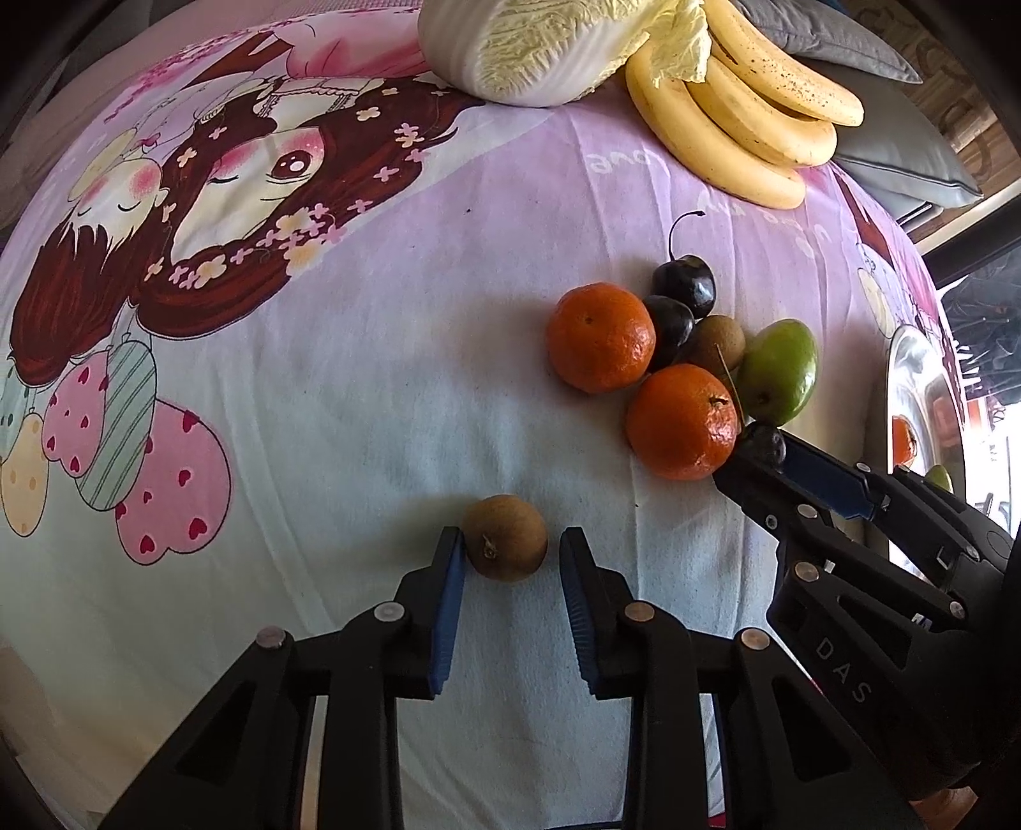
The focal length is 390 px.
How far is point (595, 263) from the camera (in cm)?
14.7
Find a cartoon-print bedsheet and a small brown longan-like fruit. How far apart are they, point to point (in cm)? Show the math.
Cartoon-print bedsheet: pixel (281, 289), depth ≈ 12.4 cm
Small brown longan-like fruit: pixel (505, 531), depth ≈ 11.1 cm
Gap across the image ≈ 12.1 cm
Depth gap = 12.4 − 11.1 = 1.3 cm
Straight-line distance = √(gap across the image² + depth gap²) = √(12.1² + 1.3²) = 12.2 cm
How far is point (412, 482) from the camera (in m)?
0.123
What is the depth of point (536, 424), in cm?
13.3
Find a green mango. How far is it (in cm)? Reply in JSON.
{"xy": [774, 382], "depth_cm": 13.0}
